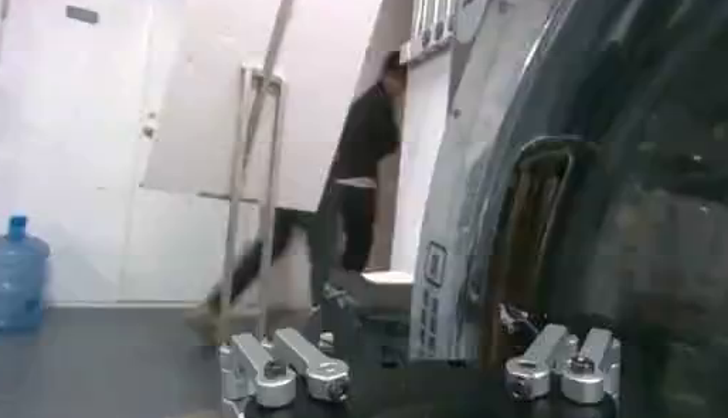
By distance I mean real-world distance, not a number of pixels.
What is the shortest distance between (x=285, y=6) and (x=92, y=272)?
2299 mm

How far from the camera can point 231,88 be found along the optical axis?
53.33 inches

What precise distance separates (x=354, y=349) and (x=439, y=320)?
1.470 metres

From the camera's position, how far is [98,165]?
294.8 centimetres

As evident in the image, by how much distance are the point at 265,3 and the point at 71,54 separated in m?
2.147

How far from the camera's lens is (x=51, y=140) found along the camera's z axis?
2.846 metres

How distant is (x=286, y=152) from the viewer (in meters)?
1.501

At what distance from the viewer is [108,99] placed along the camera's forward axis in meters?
2.973

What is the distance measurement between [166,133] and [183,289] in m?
2.070

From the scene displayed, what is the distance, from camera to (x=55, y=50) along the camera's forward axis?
2.851 meters

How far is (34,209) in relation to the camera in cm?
280.6

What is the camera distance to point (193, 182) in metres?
1.366

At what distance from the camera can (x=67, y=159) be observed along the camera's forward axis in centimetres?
288.0

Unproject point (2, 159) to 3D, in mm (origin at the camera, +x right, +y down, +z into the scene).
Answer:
(-2030, -278, 2746)

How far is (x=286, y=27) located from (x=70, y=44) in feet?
7.116

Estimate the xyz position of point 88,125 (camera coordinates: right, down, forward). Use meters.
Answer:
(-1.662, -0.505, 2.928)

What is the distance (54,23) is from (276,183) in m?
2.290

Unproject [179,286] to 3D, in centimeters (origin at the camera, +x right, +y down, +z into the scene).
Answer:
(-119.2, 50.5, 311.4)
